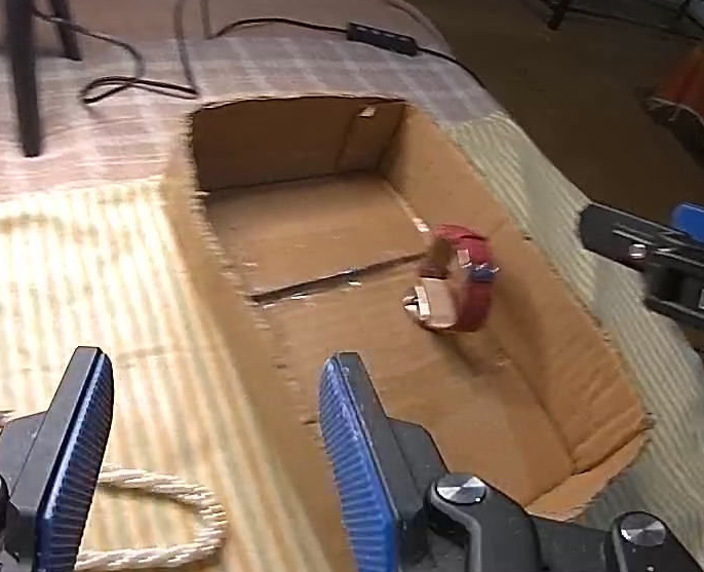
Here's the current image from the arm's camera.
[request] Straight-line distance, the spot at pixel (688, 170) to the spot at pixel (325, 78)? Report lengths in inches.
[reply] 54.0 inches
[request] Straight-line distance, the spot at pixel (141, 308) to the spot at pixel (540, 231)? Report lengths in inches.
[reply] 11.7 inches
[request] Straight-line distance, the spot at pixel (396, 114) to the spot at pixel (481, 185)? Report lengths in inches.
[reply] 3.0 inches
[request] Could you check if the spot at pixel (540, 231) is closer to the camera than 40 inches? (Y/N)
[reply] Y
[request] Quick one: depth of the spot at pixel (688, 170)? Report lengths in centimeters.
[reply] 150.1 centimeters
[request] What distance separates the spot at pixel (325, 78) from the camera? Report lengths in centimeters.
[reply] 49.7 centimeters
